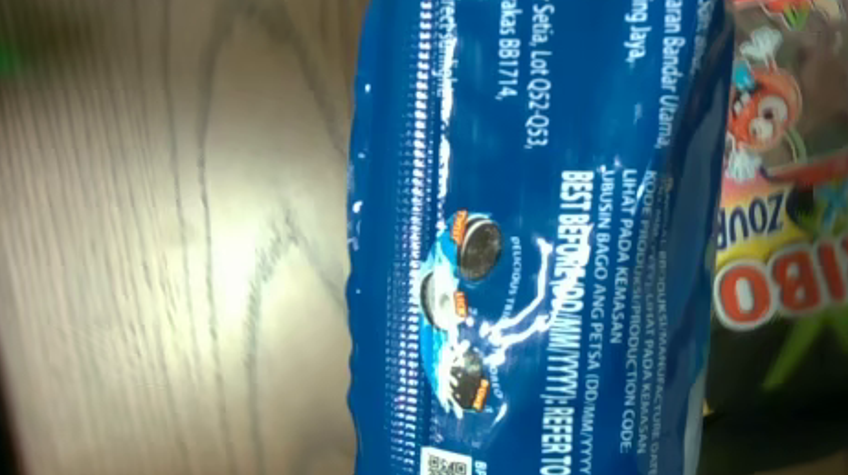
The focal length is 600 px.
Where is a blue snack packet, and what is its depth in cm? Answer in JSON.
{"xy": [542, 76], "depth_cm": 5.4}
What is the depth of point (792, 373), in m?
0.203
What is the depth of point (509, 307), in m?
0.056
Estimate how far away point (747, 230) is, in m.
0.196
